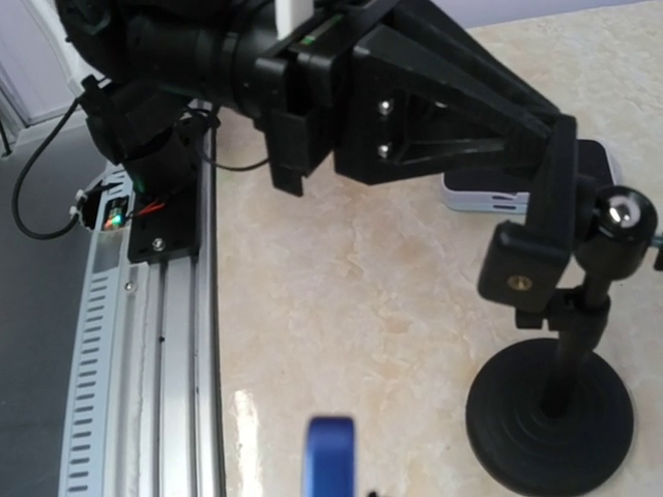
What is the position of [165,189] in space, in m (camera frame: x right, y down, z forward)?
(-0.159, -0.058, 0.508)

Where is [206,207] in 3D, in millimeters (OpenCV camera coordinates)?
(-117, -41, 511)

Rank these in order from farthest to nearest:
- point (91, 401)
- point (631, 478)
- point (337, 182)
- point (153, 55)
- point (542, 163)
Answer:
point (337, 182)
point (91, 401)
point (631, 478)
point (153, 55)
point (542, 163)

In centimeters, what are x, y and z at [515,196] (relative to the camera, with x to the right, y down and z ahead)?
(15.7, -4.4, 42.5)

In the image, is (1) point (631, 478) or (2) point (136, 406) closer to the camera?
(1) point (631, 478)

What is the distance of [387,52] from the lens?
0.592ft

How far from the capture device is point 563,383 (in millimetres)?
280

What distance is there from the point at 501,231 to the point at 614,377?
24.2 cm

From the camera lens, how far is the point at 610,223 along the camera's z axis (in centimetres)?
17.8

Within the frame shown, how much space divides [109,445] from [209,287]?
0.508 feet

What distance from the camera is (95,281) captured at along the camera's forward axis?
0.479 meters

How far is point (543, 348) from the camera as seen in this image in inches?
13.87

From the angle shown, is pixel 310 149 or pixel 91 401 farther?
pixel 91 401

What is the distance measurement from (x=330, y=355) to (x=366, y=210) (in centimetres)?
14.4

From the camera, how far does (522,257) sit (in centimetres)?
15.7

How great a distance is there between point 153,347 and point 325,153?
283 millimetres

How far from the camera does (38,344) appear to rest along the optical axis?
446 millimetres

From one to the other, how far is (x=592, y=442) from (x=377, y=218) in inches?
9.95

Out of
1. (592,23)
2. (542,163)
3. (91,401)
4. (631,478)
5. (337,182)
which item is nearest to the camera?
(542,163)

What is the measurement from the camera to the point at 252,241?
47.6 centimetres

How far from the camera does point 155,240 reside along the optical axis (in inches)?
18.86

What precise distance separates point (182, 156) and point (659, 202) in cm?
44.5

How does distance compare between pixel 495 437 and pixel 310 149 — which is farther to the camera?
pixel 495 437
